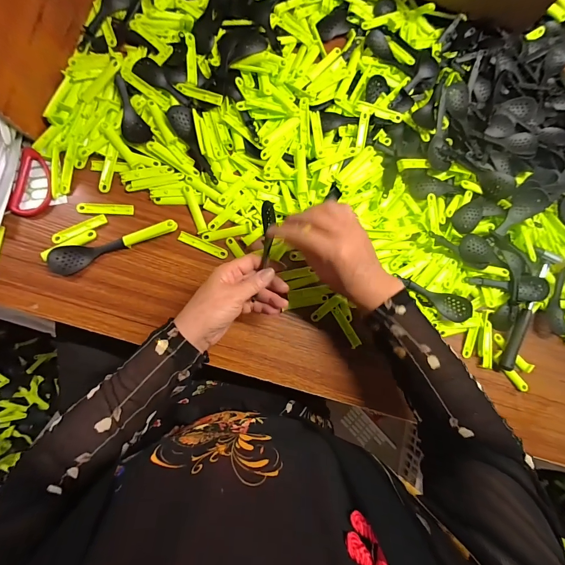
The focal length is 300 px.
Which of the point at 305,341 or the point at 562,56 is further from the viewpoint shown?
the point at 562,56

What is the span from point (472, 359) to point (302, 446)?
1.149ft

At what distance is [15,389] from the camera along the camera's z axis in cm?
91.6

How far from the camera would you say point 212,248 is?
454 millimetres

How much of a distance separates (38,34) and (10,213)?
0.240 meters

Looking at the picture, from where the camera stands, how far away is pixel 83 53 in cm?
45.7

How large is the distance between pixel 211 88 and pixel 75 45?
0.212 meters

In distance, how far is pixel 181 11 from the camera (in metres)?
0.474

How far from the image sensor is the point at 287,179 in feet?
1.530

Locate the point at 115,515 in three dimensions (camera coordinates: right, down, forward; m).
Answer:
(-0.120, 0.167, 0.214)

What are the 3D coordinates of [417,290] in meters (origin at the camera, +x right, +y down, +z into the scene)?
(0.214, 0.013, 0.473)

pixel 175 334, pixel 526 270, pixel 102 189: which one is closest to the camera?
pixel 175 334

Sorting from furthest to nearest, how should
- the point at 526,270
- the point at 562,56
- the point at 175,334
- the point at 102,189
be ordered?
1. the point at 562,56
2. the point at 526,270
3. the point at 102,189
4. the point at 175,334

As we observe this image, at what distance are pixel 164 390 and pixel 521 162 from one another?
615 millimetres

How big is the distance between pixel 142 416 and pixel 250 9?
623mm

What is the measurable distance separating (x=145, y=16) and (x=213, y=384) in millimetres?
593

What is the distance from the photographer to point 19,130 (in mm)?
407

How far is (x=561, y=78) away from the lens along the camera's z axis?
1.825 feet

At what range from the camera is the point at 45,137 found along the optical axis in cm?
43.2

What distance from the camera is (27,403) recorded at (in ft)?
3.004

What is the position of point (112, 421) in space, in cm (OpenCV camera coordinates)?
(-17.3, 14.2, 30.5)

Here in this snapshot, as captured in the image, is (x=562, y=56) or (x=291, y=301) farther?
(x=562, y=56)

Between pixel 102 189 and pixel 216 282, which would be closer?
pixel 216 282
